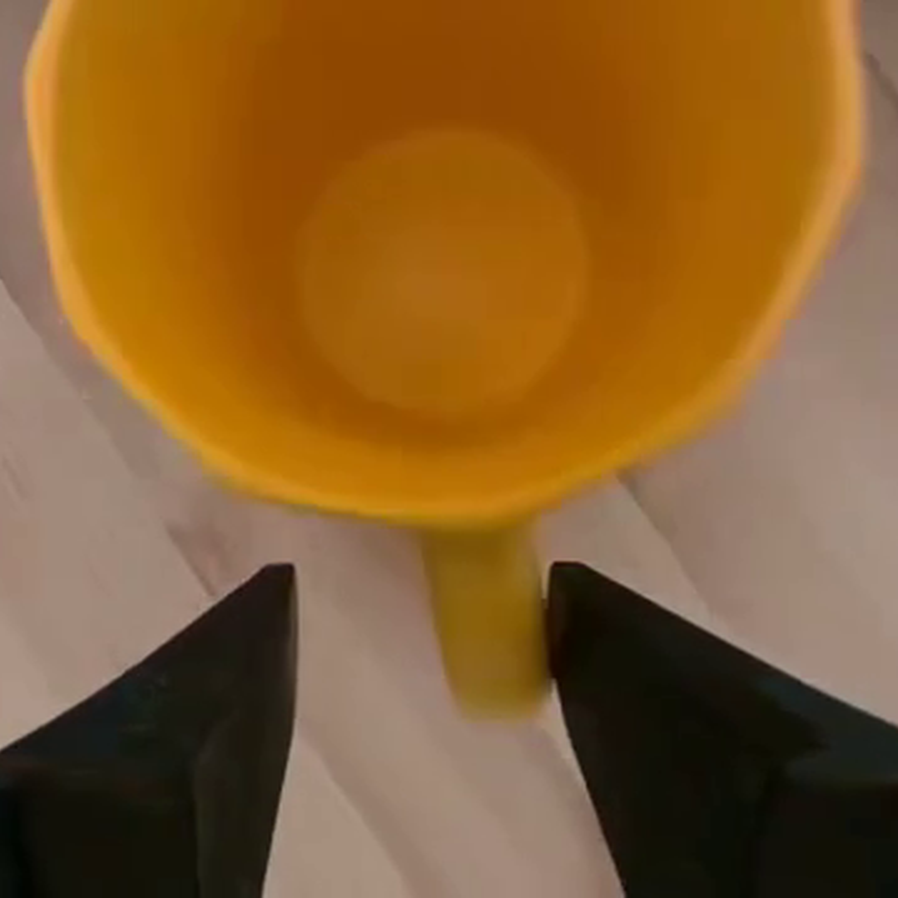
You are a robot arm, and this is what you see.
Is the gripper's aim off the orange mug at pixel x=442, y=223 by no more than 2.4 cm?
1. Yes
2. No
2

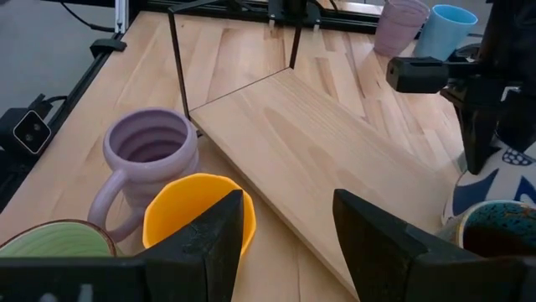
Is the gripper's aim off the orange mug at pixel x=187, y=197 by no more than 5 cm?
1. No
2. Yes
1

